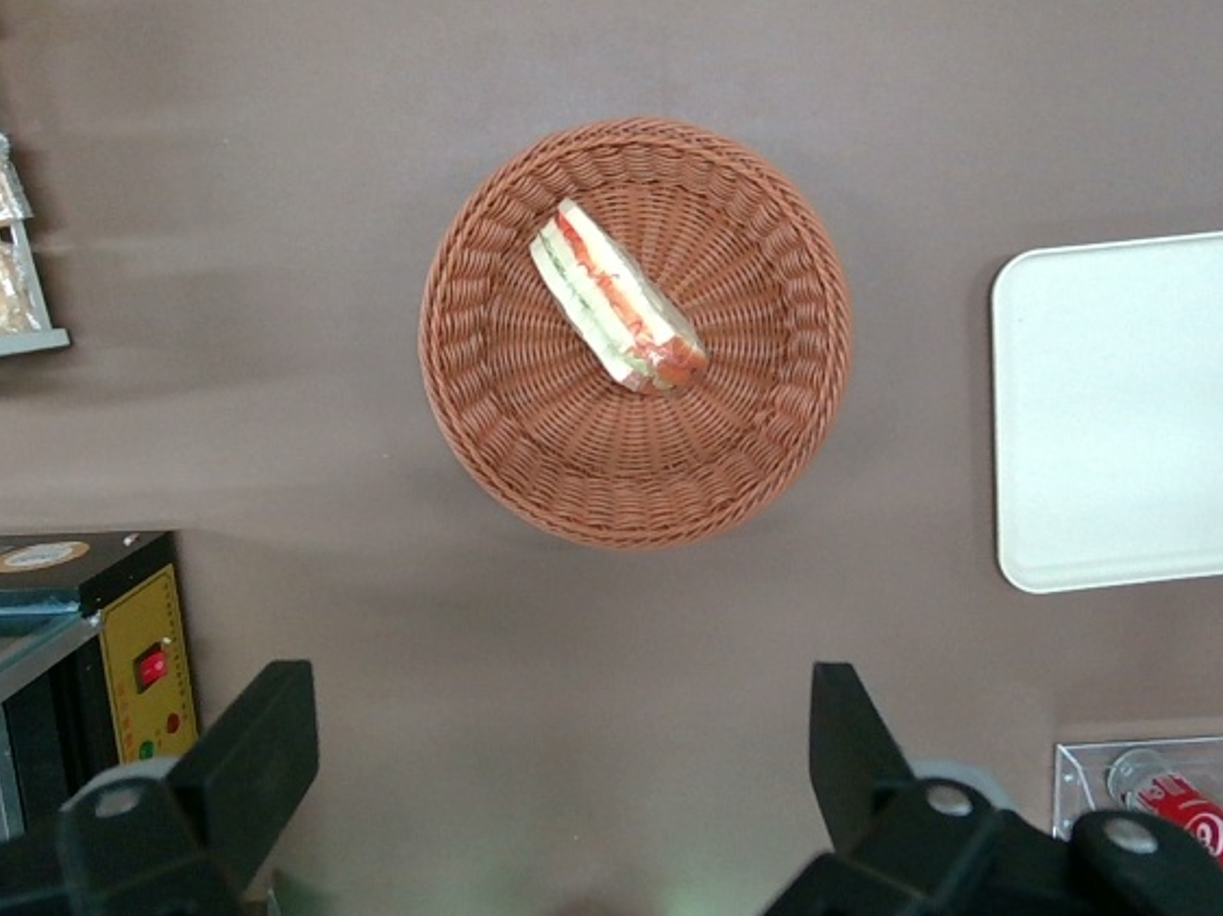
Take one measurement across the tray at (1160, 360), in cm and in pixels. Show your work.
Actual size ≈ 26.3 cm
Edge pixels: (1155, 240), (1166, 577)
Apparent size = √((1166 − 1155)² + (577 − 240)²) = 337 px
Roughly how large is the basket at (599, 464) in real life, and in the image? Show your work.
Actual size ≈ 29.3 cm
Edge pixels: (484, 486), (787, 183)
Apparent size = √((787 − 484)² + (486 − 183)²) = 429 px
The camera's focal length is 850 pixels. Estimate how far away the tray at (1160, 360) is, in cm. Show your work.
Depth = focal length × actual size / apparent size = 850 × 26.3 / 337 = 66.3 cm
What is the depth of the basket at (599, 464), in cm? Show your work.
Depth = focal length × actual size / apparent size = 850 × 29.3 / 429 = 58.1 cm
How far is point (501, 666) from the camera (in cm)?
67.4
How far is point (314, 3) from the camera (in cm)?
58.8
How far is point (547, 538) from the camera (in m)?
0.66
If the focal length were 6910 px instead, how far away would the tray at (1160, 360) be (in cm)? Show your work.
Depth = focal length × actual size / apparent size = 6910 × 26.3 / 337 = 539.3 cm
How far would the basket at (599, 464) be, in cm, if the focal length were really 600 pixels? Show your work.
Depth = focal length × actual size / apparent size = 600 × 29.3 / 429 = 41.0 cm
